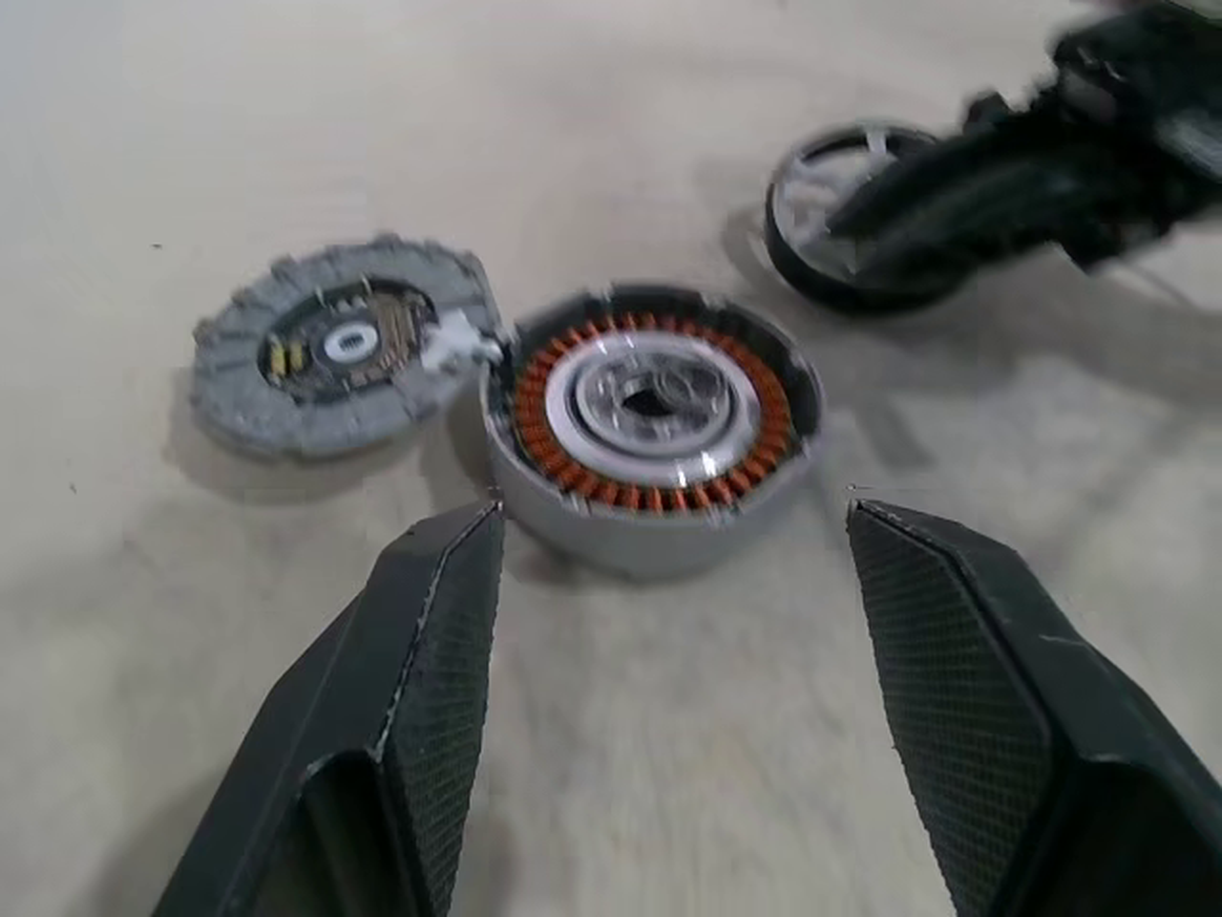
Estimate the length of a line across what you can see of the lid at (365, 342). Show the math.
True span ≈ 8.8 cm
Endpoints: (193, 384), (498, 311)
Span in pixels = √((498 - 193)² + (384 - 311)²) = 314 px
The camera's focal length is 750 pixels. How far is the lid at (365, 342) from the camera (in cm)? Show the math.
Distance = focal length × true span / span in pixels = 750 × 8.8 / 314 = 21.0 cm
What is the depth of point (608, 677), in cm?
17.7
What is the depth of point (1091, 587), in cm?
20.3
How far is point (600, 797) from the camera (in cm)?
15.9
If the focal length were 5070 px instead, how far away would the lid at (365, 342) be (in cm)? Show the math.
Distance = focal length × true span / span in pixels = 5070 × 8.8 / 314 = 142.1 cm
